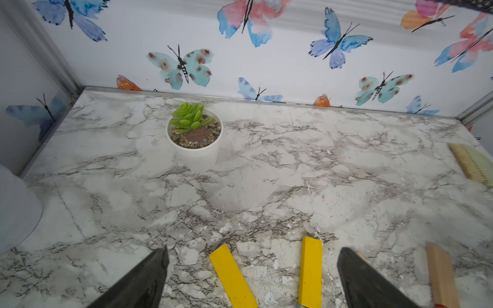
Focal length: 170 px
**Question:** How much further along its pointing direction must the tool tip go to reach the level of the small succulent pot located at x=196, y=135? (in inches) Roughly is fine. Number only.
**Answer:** 8

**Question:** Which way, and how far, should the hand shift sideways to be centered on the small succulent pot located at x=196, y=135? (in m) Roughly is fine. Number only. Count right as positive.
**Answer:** -0.09

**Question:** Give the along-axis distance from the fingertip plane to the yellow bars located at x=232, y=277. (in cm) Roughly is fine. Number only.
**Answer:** 9

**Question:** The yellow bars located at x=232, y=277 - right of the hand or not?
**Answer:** no

